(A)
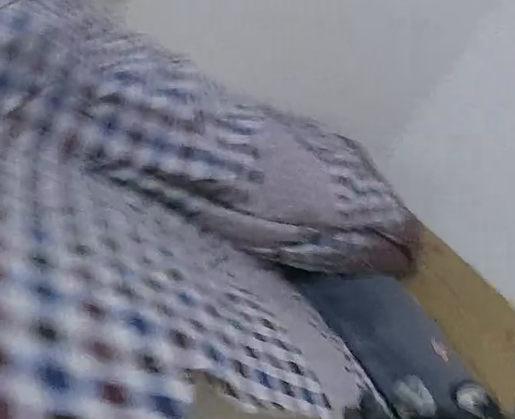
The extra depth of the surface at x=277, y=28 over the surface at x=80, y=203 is 76.4 cm.
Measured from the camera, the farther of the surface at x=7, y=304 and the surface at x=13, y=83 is the surface at x=13, y=83.
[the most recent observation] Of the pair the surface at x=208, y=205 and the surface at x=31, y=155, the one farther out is the surface at x=208, y=205.
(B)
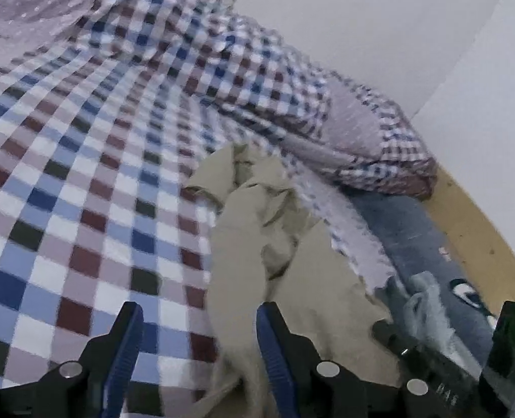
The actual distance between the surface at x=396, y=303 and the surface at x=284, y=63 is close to 60.7 cm.
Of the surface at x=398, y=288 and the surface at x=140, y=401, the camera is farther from the surface at x=398, y=288.
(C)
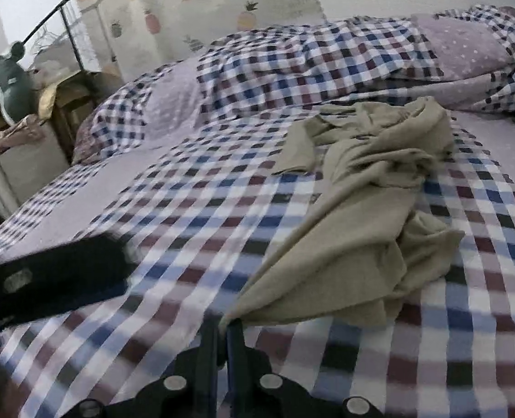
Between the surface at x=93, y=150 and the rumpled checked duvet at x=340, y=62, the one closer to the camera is the rumpled checked duvet at x=340, y=62.
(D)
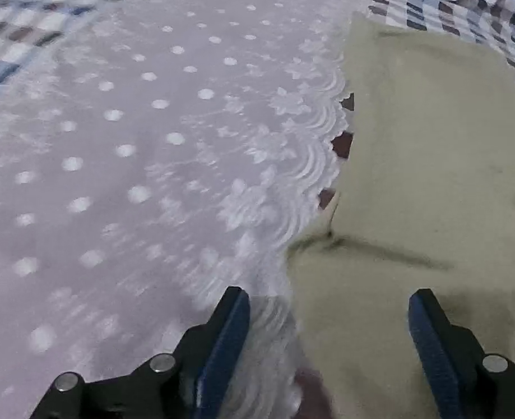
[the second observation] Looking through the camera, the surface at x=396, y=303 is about 52.9 cm away.
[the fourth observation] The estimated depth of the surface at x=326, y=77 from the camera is 23.8 cm.
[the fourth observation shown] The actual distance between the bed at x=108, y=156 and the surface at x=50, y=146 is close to 4.0 cm.
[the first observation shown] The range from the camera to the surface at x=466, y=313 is 125.4 cm.
